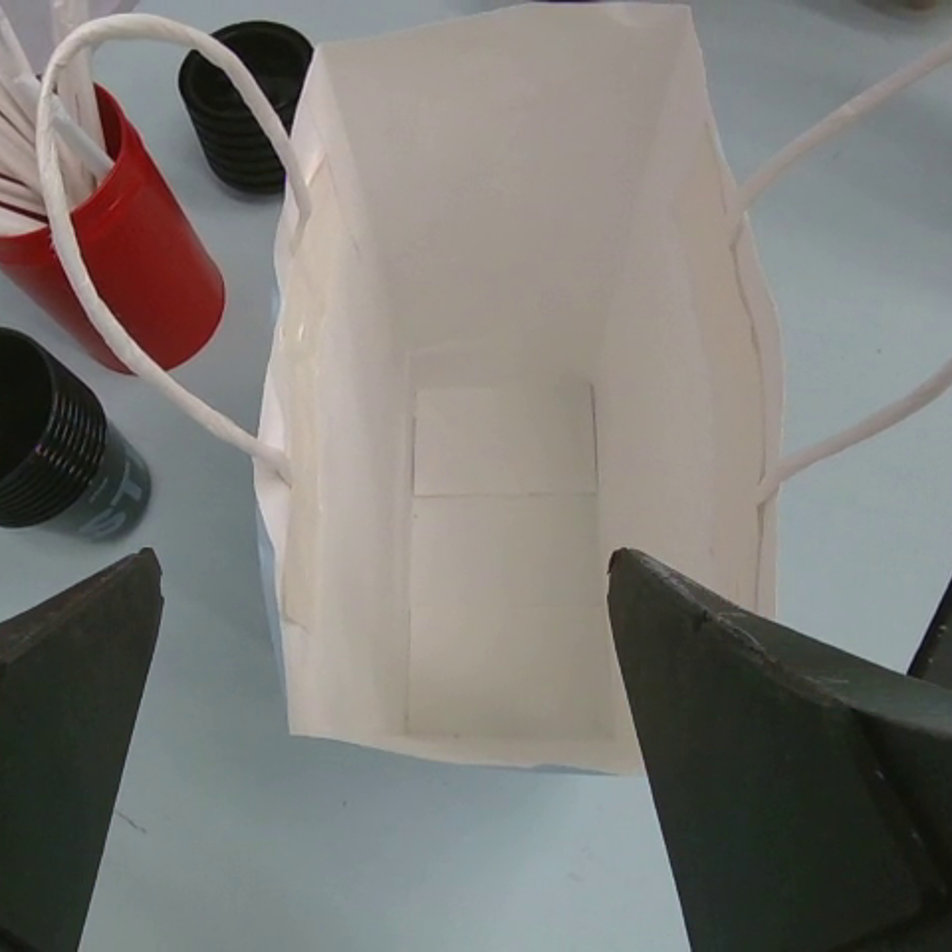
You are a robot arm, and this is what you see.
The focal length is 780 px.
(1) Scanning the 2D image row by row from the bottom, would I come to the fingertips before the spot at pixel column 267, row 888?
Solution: no
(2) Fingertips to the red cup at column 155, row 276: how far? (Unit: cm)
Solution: 35.1 centimetres
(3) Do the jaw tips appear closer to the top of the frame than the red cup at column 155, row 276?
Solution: no
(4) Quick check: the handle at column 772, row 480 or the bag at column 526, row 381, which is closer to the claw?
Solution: the handle
